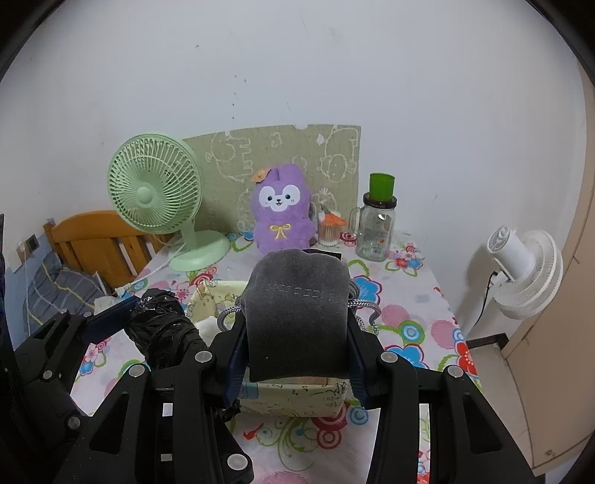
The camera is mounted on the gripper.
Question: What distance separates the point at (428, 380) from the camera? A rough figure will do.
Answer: Approx. 6 centimeters

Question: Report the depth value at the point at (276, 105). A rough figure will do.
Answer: Approx. 45 centimeters

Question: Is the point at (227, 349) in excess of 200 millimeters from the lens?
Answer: No

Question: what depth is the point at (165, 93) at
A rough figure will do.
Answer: Approx. 42 centimeters

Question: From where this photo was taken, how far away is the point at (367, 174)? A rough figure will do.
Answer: Approx. 52 centimeters

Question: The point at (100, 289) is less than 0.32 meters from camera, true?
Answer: No

